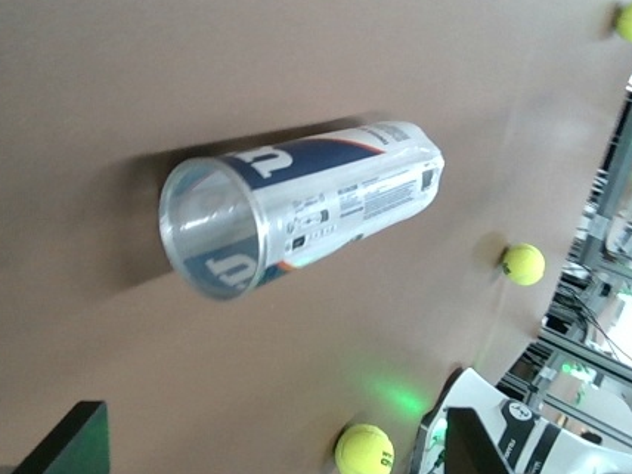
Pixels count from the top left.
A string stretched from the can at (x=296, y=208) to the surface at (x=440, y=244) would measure 16.8 inches.
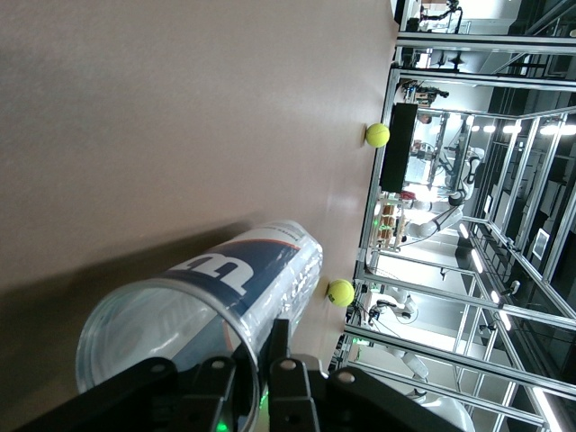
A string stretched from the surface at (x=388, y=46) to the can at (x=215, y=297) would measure 46.8 inches.
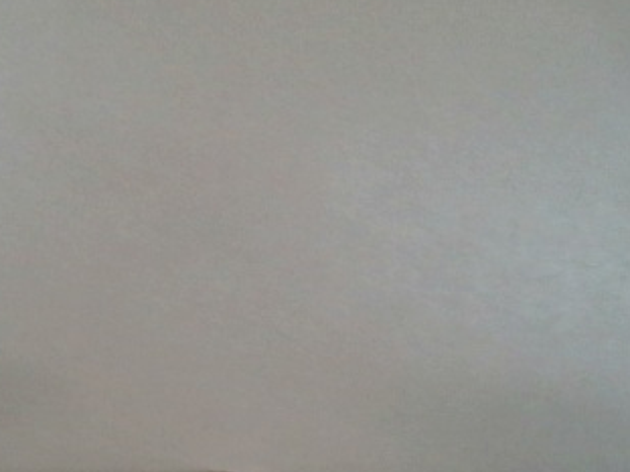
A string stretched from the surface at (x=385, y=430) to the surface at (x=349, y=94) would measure 8.0 inches.
